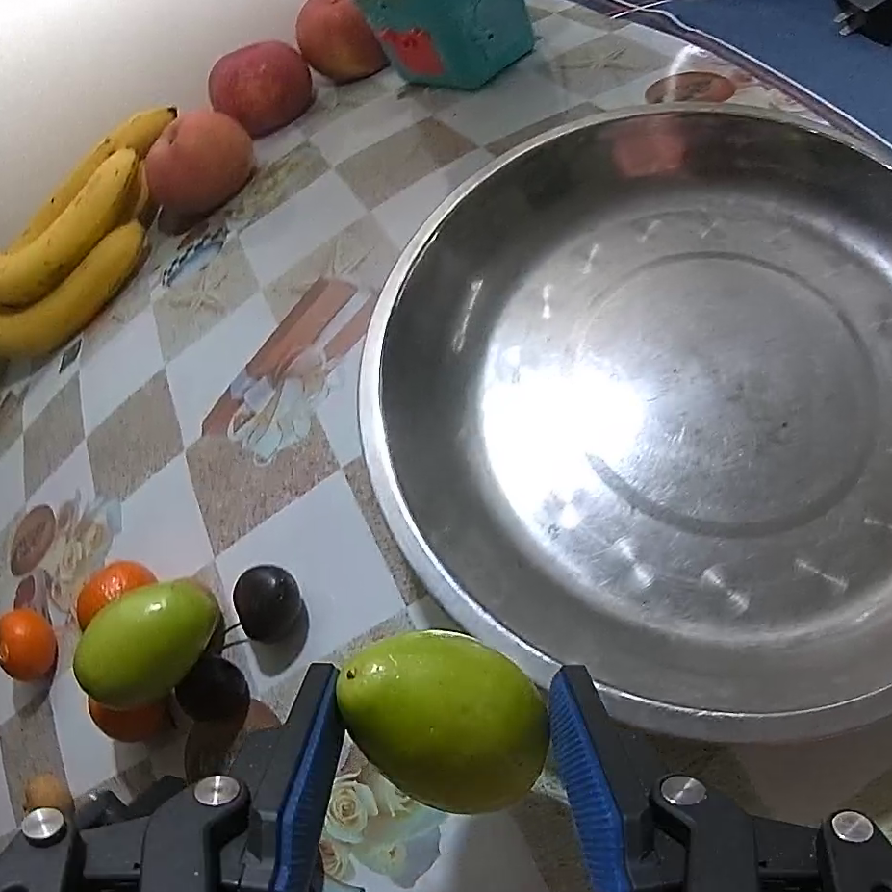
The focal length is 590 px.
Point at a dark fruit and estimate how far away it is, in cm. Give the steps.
Position in the image: (265, 595)
Endpoints: (254, 566), (282, 638)
Size in pixels = sqrt((282 - 254)**2 + (638 - 566)**2) = 77 px
Real size ~ 2.7 cm
Distance = focal length * real size / size in pixels = 590 * 2.7 / 77 = 20.7 cm
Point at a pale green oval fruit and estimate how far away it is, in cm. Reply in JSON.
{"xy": [442, 711], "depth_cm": 10.7}
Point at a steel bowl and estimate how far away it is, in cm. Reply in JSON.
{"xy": [703, 407], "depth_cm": 17.8}
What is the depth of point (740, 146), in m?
0.179
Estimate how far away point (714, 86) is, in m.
0.219
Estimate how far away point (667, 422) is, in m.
0.181
